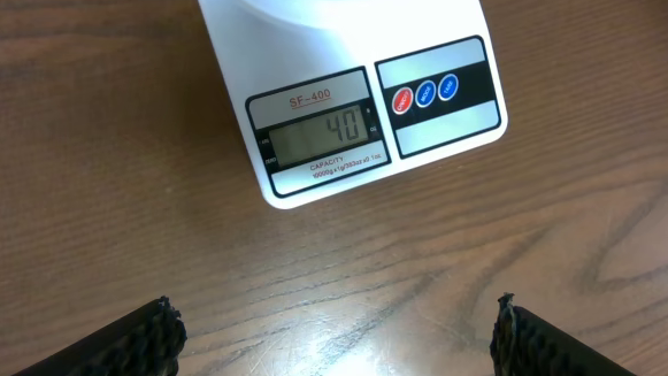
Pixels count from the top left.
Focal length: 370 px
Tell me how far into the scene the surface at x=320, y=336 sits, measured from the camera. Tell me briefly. In camera coordinates, the surface at x=320, y=336 has a depth of 215 mm.
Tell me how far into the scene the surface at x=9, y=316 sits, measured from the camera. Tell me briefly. In camera coordinates, the surface at x=9, y=316 has a depth of 191 mm.
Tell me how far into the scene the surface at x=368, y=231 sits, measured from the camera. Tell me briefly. In camera coordinates, the surface at x=368, y=231 has a depth of 222 mm.
